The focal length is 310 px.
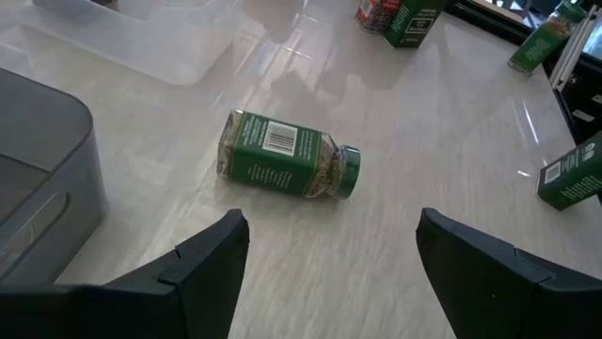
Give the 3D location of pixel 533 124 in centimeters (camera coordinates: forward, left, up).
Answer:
(43.4, -33.2, 7.0)

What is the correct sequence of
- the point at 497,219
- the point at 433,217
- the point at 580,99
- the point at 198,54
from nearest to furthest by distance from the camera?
the point at 433,217 < the point at 198,54 < the point at 497,219 < the point at 580,99

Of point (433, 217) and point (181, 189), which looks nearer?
point (433, 217)

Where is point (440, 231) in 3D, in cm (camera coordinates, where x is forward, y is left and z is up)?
(8.9, -4.0, -1.7)

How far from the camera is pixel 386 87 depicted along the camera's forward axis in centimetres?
38.3

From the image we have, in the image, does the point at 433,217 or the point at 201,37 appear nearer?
the point at 433,217

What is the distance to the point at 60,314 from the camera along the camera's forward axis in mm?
36

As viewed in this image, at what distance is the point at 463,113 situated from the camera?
399 mm

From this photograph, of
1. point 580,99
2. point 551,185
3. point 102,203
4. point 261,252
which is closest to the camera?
point 102,203

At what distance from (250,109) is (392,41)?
268 mm

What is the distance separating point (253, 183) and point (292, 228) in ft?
0.15

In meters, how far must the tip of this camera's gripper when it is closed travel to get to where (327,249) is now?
0.13

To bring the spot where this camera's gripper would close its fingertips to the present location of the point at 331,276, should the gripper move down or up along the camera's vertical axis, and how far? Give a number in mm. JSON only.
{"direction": "down", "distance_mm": 58}

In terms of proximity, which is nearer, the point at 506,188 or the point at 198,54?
the point at 198,54

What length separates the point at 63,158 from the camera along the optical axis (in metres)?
0.13

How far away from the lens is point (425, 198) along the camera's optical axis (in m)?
0.30

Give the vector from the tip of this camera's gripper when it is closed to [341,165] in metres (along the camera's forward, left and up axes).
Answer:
(0.128, -0.020, 0.025)

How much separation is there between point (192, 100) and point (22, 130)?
0.519 ft

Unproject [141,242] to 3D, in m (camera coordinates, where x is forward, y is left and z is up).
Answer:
(0.204, 0.109, -0.047)

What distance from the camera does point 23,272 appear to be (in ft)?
0.46

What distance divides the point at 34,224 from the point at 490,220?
1.153 feet

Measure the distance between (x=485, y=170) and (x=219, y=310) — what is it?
0.35 meters

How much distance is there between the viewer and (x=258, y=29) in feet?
1.24

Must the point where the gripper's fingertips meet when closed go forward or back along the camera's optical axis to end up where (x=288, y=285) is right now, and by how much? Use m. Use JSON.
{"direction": "forward", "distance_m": 0.104}

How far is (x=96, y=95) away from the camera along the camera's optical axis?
25.8 centimetres

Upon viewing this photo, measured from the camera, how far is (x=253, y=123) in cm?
23.2

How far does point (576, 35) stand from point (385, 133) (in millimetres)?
500
